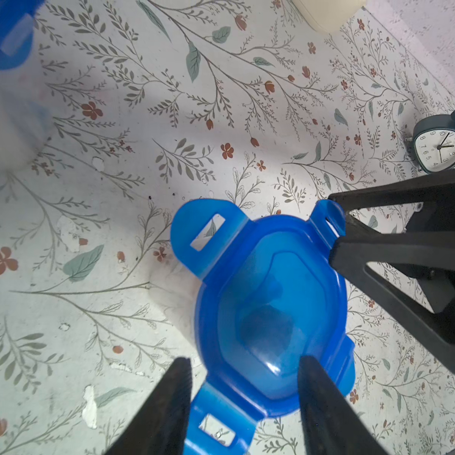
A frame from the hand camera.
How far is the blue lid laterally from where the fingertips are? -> 10 millimetres right
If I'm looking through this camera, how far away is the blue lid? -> 123 millimetres
